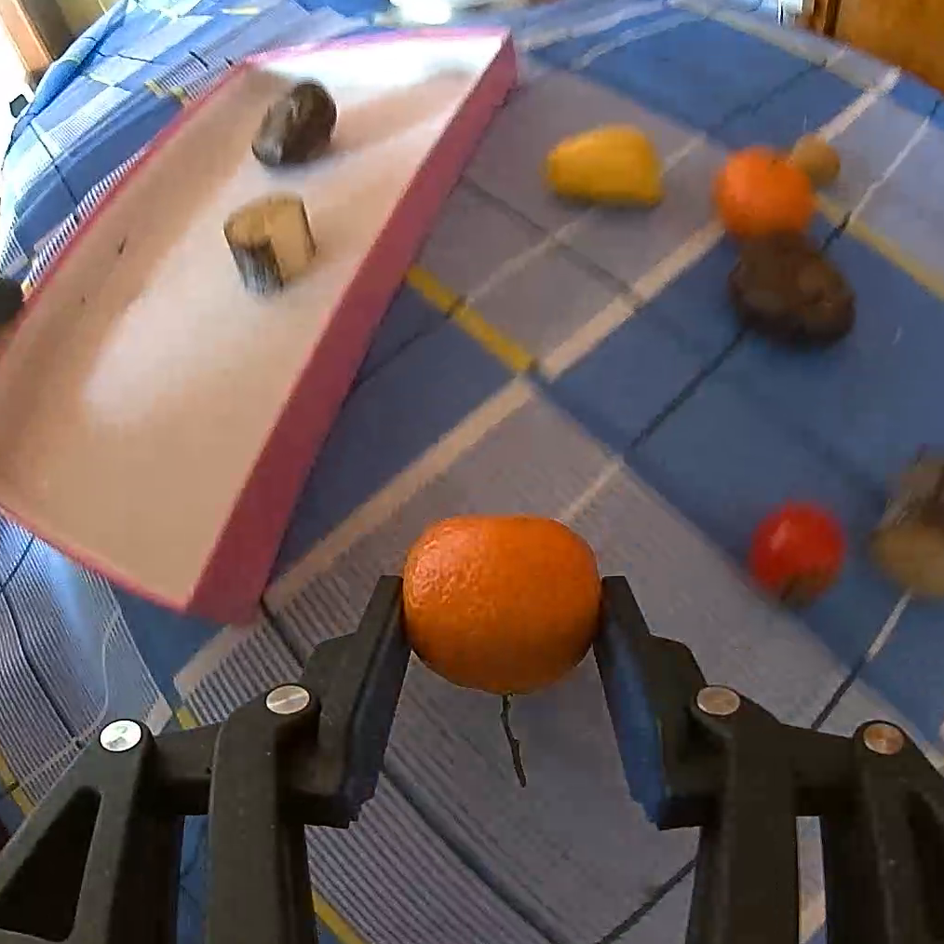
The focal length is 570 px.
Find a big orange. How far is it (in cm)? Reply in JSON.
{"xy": [500, 592], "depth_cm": 10.2}
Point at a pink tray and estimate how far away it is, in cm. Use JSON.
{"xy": [153, 411], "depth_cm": 18.9}
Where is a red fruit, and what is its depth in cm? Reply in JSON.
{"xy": [800, 542], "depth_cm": 12.8}
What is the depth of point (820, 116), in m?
0.240
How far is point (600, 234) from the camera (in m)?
0.208
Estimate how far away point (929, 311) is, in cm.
17.9
